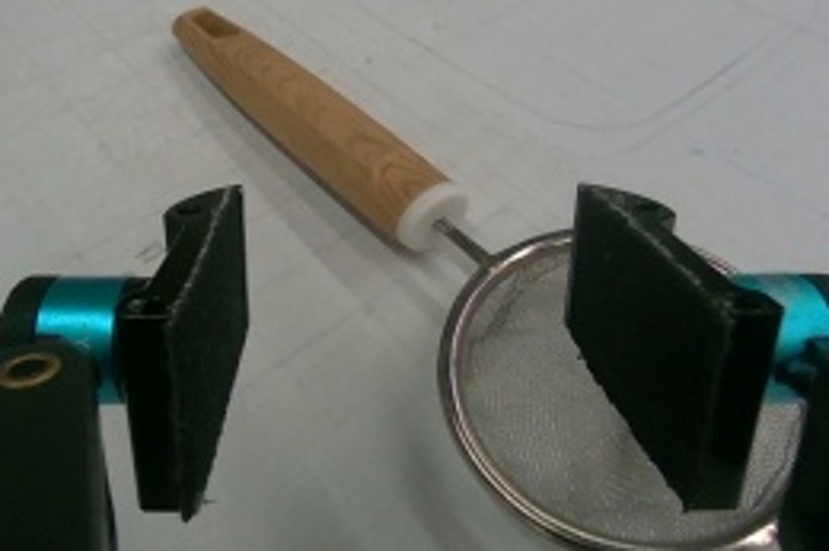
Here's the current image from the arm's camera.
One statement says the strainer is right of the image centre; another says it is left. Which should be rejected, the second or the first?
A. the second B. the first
A
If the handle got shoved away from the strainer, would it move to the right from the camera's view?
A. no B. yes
A
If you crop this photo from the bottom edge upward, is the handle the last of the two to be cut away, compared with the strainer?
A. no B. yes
B
